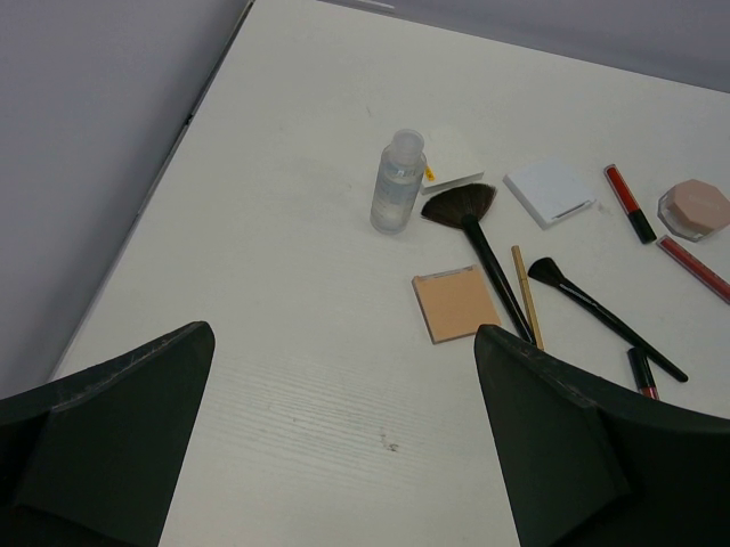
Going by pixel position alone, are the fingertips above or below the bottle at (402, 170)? below
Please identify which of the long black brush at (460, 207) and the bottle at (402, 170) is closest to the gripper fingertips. the bottle
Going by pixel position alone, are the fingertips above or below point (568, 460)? above
